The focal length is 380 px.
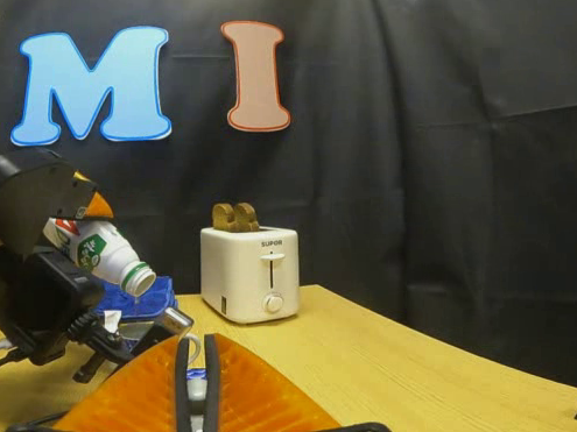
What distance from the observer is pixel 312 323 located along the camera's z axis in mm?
565

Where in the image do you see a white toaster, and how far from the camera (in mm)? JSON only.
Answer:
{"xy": [250, 271], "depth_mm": 552}

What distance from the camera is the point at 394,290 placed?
73.7cm

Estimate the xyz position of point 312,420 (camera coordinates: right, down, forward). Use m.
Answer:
(0.011, 0.064, 0.088)

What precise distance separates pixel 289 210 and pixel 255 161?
0.145 metres

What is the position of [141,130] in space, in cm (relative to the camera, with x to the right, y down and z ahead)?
(-30.3, -20.2, 71.0)

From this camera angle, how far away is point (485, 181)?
610 millimetres

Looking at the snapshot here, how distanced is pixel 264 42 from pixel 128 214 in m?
0.564

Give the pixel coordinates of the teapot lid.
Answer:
(197, 386)

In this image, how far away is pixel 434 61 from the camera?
68.5cm

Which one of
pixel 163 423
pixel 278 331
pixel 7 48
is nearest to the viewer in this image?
pixel 163 423

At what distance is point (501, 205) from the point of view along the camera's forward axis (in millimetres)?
582

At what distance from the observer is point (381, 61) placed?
2.574ft

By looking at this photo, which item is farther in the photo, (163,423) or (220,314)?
(220,314)

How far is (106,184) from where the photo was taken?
2.266 ft

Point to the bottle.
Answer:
[101, 250]

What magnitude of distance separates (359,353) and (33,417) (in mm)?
364

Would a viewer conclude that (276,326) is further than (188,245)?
No

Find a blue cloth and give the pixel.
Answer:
[149,301]

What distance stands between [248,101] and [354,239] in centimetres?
42.1

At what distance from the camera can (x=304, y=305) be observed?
2.177 ft
